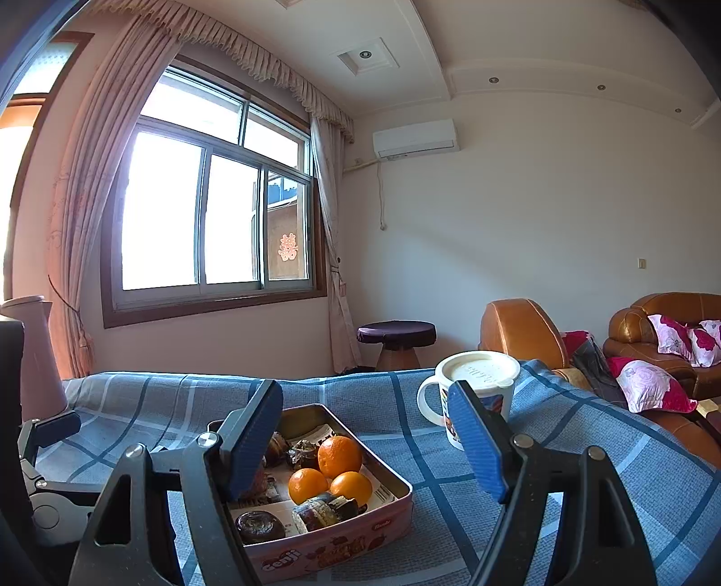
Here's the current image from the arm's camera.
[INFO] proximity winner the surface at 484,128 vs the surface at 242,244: The surface at 242,244.
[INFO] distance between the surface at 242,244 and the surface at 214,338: 0.7 m.
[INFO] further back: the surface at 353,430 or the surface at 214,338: The surface at 214,338.
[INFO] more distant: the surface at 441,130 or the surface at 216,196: The surface at 441,130.
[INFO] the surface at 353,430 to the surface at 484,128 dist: 2.7 m.
